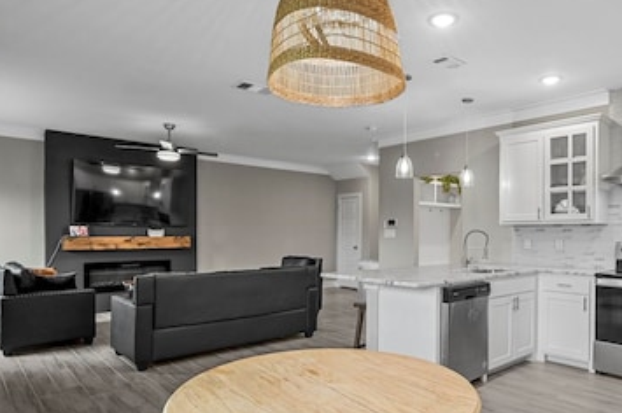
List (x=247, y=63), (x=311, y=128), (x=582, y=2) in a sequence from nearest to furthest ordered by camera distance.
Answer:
(x=582, y=2) → (x=247, y=63) → (x=311, y=128)

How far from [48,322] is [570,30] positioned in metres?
5.43

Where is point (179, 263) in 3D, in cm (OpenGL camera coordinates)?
(-216, -100, -816)

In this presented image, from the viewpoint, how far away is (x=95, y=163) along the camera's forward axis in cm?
735

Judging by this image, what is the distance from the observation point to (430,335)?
10.6ft

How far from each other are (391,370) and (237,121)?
511 cm

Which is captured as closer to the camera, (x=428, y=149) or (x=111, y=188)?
(x=428, y=149)

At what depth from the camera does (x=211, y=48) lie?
3861 millimetres

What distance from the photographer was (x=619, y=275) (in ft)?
11.6

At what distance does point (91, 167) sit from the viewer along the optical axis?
24.0 feet

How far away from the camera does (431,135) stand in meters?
5.96

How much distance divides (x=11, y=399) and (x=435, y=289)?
10.5ft

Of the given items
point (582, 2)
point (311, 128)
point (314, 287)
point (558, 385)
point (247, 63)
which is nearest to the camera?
point (582, 2)

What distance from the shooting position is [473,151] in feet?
17.8

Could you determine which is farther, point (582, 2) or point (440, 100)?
point (440, 100)

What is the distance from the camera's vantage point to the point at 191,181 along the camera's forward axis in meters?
8.28

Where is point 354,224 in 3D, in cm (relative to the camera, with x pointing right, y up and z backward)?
(104, -42, -1004)

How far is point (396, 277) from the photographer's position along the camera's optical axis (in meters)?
3.47

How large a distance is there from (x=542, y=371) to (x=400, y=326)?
1524mm

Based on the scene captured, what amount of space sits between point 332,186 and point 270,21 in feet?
23.8

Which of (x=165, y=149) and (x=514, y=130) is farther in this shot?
(x=165, y=149)

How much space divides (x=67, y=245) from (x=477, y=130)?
592 cm

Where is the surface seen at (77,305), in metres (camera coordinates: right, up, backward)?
(-2.40, -1.06, -5.15)
